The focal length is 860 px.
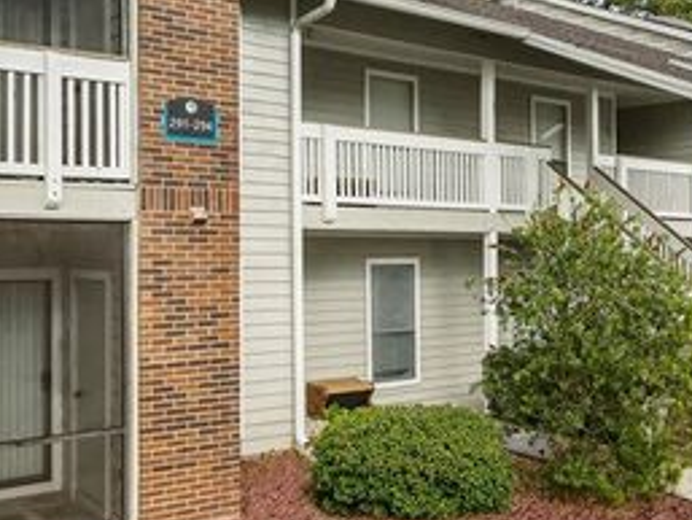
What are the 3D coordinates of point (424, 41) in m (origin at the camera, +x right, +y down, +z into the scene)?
(1.11, -3.04, 11.98)

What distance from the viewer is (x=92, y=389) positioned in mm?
8506

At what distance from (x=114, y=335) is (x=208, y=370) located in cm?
91

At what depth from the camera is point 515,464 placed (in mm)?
10233

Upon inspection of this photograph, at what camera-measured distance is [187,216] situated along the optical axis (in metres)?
7.74

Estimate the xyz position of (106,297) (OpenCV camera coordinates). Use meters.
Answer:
(-2.20, 0.35, 8.14)

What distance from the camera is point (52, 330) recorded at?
9.07m

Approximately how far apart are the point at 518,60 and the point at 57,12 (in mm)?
7190

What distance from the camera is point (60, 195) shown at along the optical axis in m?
7.02

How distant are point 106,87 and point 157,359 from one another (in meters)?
2.35

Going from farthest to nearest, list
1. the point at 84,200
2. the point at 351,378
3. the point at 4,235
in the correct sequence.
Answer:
the point at 351,378
the point at 4,235
the point at 84,200

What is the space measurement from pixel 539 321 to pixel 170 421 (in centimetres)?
389

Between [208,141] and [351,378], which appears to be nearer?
[208,141]

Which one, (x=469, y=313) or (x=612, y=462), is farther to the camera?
(x=469, y=313)

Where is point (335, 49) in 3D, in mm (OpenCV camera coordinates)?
(-129, -2897, 11915)

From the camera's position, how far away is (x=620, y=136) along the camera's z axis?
650 inches

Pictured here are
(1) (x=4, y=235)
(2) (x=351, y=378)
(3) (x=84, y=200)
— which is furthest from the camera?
(2) (x=351, y=378)

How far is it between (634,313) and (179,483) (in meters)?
4.71

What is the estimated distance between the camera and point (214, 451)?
7.94 m

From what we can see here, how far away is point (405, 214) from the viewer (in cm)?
1120

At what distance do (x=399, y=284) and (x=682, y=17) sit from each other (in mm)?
24576

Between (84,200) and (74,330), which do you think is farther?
(74,330)

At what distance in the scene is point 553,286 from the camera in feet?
29.6
